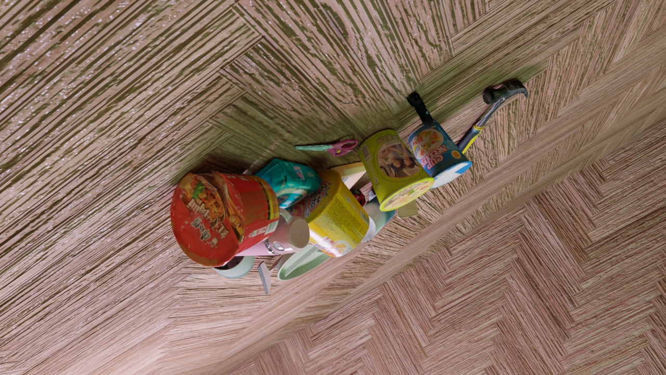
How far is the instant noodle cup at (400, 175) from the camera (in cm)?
87.7
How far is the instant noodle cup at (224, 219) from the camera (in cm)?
70.9
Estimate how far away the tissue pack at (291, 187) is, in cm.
81.3
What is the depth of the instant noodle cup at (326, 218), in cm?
87.1
